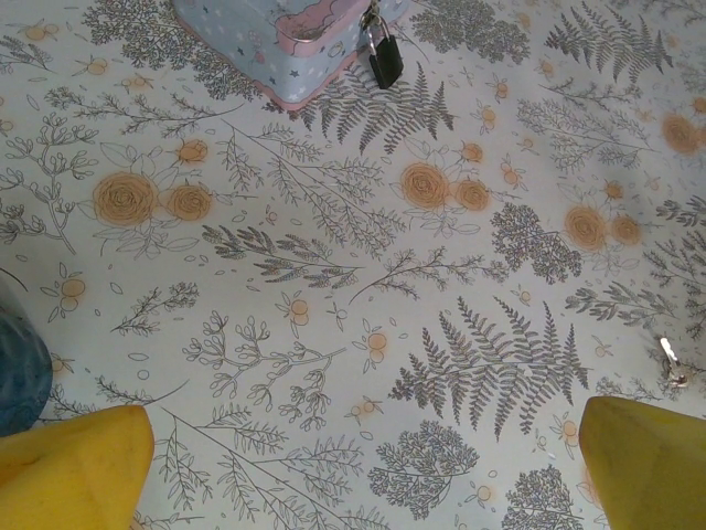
| depth of point <320, 33> (millimetres) | 268 |
| closest between point <614, 305> and point <252, 55> | point <252, 55> |
| foreground pick, point <637, 77> vs point <492, 486> | point <492, 486> |
